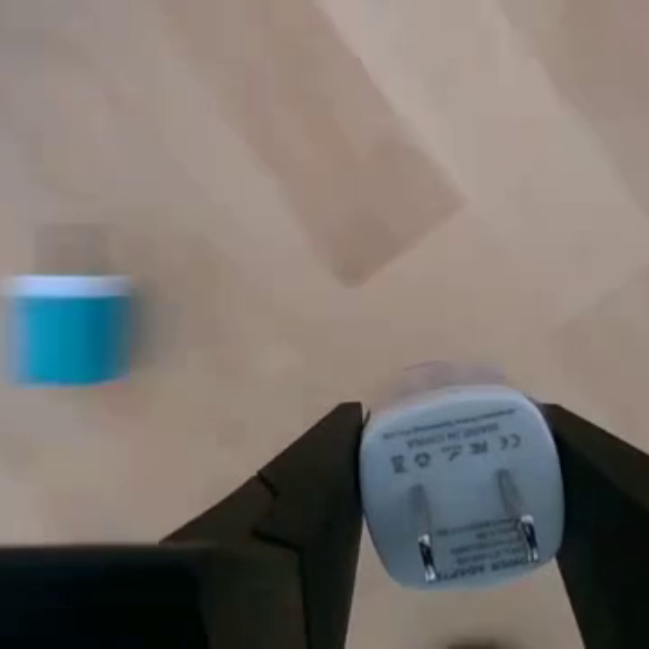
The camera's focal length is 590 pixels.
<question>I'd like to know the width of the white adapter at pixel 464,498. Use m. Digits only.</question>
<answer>0.028</answer>
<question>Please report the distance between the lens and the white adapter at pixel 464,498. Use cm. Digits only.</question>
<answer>8.2</answer>
